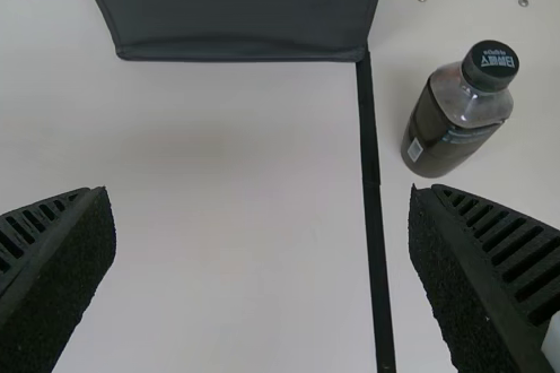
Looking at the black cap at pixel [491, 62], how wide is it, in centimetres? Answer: I'd say 3.8 centimetres.
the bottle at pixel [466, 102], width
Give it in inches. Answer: About 2.9 inches across.
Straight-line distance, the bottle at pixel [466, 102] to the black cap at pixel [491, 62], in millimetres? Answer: 38 millimetres
